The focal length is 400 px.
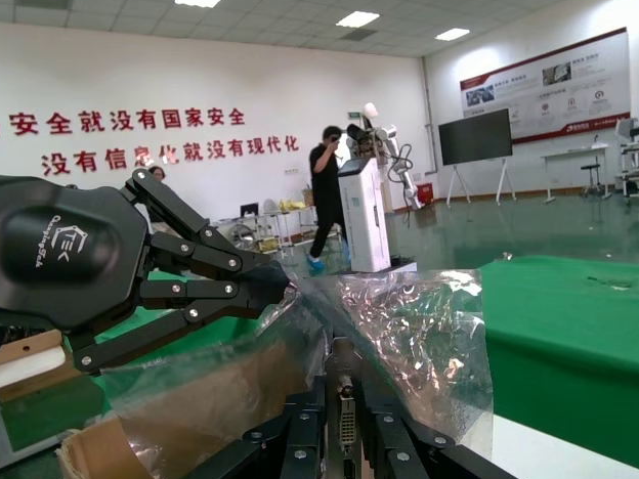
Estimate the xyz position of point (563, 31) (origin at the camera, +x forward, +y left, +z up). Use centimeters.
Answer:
(608.9, -374.7, 320.0)

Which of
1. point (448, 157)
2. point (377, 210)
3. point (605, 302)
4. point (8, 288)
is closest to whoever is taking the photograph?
point (8, 288)

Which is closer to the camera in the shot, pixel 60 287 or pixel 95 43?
pixel 60 287

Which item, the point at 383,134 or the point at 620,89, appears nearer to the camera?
the point at 383,134

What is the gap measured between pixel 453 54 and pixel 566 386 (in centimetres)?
798.4

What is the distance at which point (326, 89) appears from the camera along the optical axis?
274.12 inches

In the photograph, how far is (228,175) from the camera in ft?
20.210

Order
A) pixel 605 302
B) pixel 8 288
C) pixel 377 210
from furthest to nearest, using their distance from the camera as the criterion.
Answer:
pixel 377 210 > pixel 605 302 > pixel 8 288

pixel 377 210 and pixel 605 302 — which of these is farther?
pixel 377 210

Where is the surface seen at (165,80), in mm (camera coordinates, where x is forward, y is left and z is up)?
(5594, 2157, 2230)

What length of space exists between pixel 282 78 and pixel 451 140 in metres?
3.167

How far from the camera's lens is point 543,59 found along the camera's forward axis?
6.318 meters

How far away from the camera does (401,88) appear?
7.720 m

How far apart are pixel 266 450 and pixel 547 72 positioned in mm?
7689

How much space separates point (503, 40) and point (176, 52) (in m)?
5.300

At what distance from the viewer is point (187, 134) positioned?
5.807 meters

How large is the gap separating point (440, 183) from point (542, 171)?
1780 mm

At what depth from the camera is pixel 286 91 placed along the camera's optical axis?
6612 mm

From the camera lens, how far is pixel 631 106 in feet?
18.556

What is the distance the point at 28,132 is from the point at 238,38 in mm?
3085

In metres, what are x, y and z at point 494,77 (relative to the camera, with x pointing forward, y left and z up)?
(6.884, -3.016, 2.807)

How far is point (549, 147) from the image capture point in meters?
6.419

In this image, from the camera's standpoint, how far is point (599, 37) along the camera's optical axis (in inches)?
227.69
